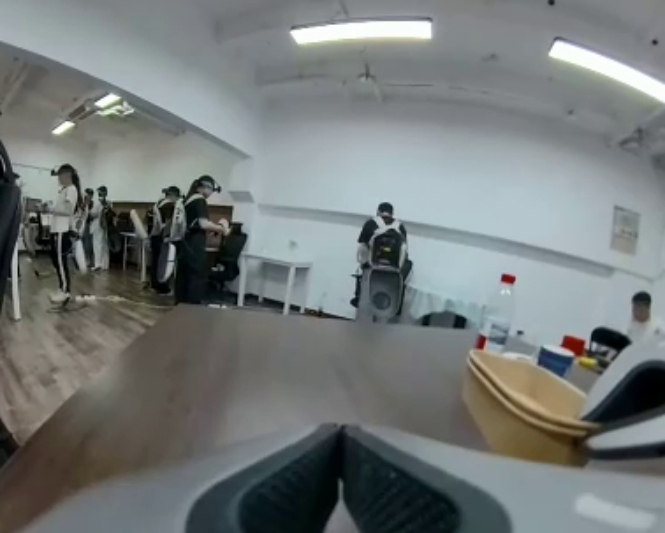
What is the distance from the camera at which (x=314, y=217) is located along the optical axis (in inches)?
147.21

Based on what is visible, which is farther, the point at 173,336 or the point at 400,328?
the point at 400,328

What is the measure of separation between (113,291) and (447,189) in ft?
15.762

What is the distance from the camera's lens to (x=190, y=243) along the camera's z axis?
287.9 centimetres

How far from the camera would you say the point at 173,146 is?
4401 millimetres

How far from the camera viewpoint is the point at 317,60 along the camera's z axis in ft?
9.963

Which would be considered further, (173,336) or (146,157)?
(146,157)

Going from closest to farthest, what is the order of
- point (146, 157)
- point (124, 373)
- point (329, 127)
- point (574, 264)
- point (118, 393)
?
point (118, 393) < point (124, 373) < point (574, 264) < point (329, 127) < point (146, 157)

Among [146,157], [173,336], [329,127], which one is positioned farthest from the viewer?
[146,157]

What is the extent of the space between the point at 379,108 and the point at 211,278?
337.6cm

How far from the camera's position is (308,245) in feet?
12.372

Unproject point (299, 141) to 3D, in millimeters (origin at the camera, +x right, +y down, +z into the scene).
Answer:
(-472, -1842, 3746)

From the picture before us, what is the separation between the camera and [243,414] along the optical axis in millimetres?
295

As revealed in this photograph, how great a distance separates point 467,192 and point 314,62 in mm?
2590

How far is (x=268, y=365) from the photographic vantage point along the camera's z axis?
17.42 inches

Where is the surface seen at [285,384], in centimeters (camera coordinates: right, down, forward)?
(-7.4, 18.4, 38.8)

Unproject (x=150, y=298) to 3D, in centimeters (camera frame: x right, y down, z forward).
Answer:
(-251.9, 39.4, 323.8)

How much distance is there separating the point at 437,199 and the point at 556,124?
1.997 m

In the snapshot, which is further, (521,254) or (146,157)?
(146,157)

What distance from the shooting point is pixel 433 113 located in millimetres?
3182

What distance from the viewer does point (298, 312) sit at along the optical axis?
3708mm

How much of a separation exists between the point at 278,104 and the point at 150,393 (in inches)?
178.38

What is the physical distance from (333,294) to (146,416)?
3437mm
